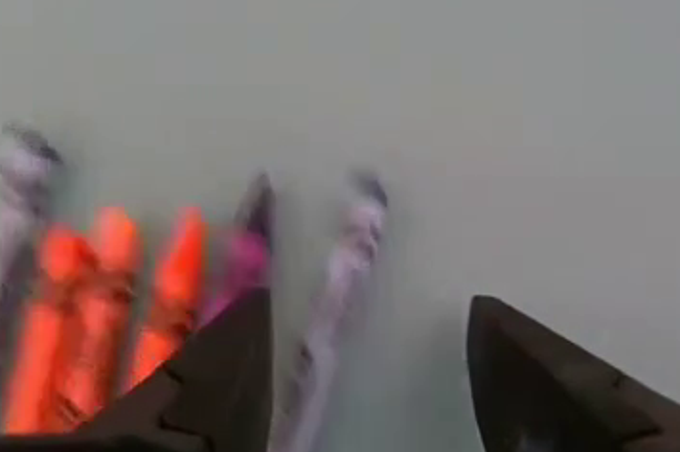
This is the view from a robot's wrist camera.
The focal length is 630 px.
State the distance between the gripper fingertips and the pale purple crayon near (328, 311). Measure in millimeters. 13
